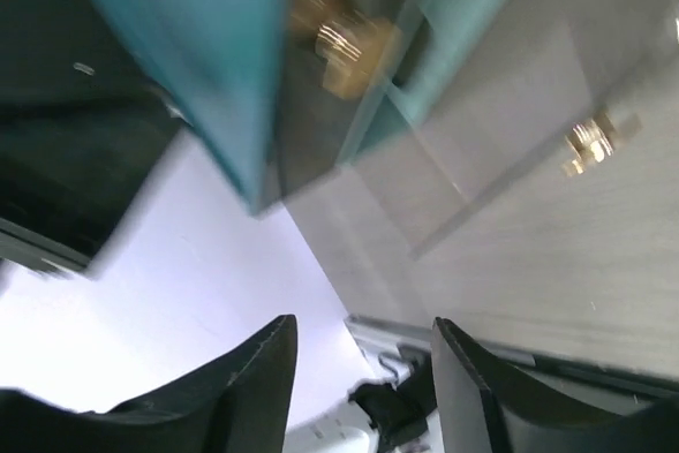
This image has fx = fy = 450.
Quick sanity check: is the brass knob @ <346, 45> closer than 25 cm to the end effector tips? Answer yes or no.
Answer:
yes
